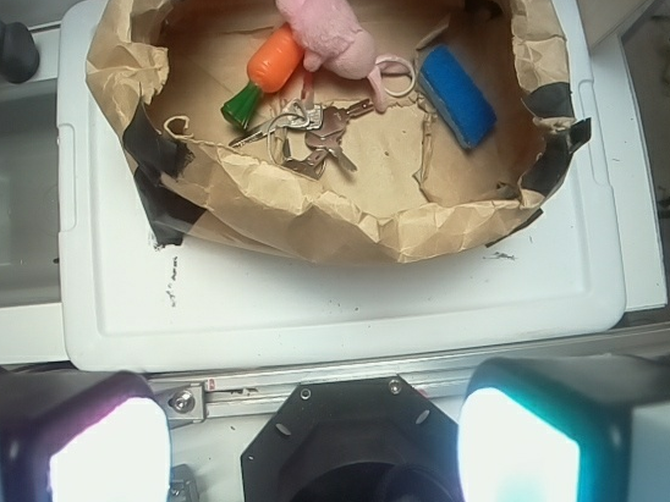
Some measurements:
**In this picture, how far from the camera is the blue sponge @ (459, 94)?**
Roughly 28.2 centimetres.

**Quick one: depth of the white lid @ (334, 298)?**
Roughly 28.8 centimetres.

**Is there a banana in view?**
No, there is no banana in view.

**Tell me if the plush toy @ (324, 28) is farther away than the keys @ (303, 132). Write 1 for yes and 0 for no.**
0

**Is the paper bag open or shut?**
Open at the top.

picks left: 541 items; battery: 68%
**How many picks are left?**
541 items.

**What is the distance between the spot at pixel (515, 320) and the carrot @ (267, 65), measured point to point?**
Roughly 25.2 centimetres.

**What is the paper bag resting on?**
The paper bag is resting on a white plastic lid.

